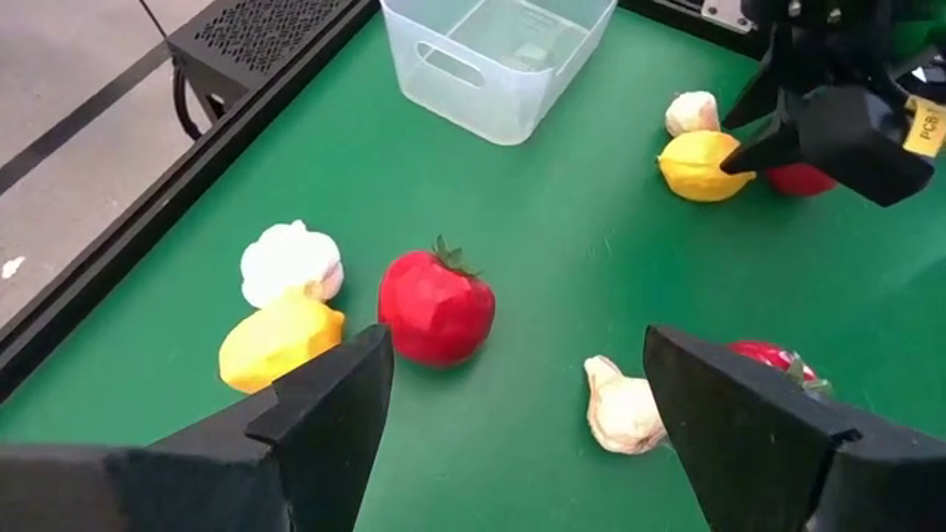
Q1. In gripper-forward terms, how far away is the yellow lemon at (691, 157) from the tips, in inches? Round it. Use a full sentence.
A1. Along the tool axis, the yellow lemon at (691, 157) sits beyond the tool tip by 11 in.

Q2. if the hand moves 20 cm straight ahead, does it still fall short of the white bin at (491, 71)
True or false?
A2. True.

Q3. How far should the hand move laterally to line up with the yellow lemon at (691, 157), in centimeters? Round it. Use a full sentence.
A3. To line the gripper up with the yellow lemon at (691, 157), it needs to move 15 cm right.

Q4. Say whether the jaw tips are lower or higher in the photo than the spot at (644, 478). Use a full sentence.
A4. The jaw tips are higher in the photo.

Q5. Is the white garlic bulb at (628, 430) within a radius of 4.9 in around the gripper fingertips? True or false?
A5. False.

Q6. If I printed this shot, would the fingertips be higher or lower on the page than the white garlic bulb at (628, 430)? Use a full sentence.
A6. The fingertips are higher in the shot.

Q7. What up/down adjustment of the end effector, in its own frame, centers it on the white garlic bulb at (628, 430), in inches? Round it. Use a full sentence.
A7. The up/down move of the end effector in its own frame that lines it up with the white garlic bulb at (628, 430) is 5 in down.

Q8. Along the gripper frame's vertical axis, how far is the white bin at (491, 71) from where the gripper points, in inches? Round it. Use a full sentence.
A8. The up/down move of the end effector in its own frame that lines it up with the white bin at (491, 71) is 3 in up.

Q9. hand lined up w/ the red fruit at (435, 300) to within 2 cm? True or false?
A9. False.

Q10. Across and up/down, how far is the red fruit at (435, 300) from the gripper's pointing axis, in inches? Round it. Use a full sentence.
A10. The in-plane displacement from the gripper axis to the red fruit at (435, 300) amounts to 1 in left and 2 in down.

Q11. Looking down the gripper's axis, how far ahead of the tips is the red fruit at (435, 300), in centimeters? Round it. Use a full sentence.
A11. The axial distance from the jaws to the red fruit at (435, 300) is 14 cm.

